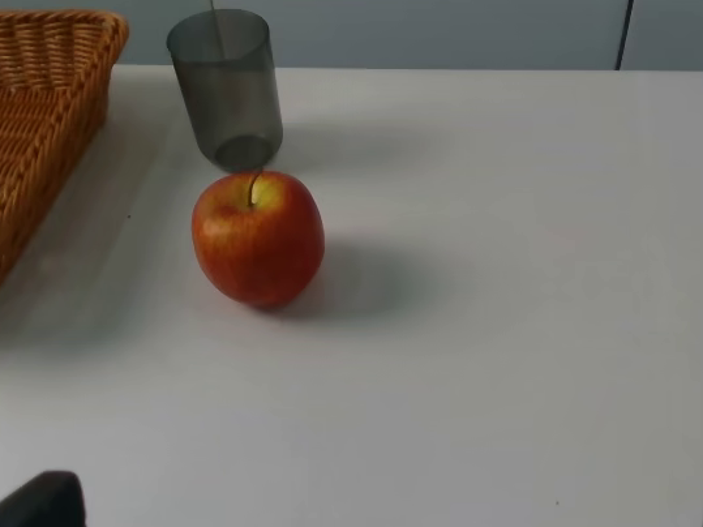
[request] Is the red apple inside 18 cm of the manipulator's finger tips?
A. Yes
B. No
[reply] B
